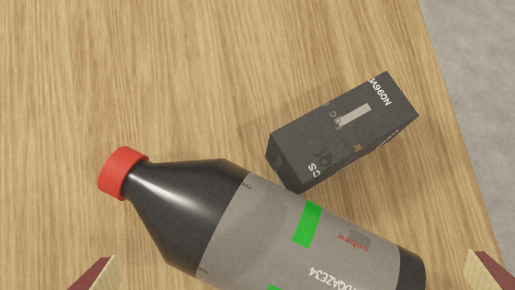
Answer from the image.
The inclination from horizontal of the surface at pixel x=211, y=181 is 23°.
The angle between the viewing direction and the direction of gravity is 20°.
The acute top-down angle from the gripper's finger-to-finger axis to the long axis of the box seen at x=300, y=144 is 31°.
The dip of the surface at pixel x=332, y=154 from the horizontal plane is 0°.
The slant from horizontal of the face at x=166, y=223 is 42°.
